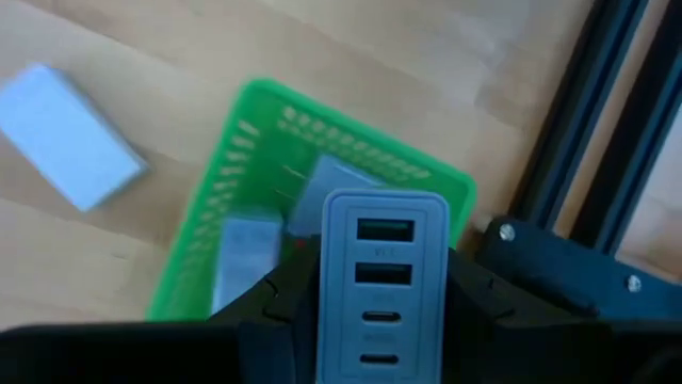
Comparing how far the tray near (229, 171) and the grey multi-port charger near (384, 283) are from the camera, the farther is the tray.
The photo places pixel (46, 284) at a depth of 17.9 centimetres.
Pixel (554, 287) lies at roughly 21.1 centimetres from the camera.
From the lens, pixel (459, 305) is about 7.1 centimetres away.
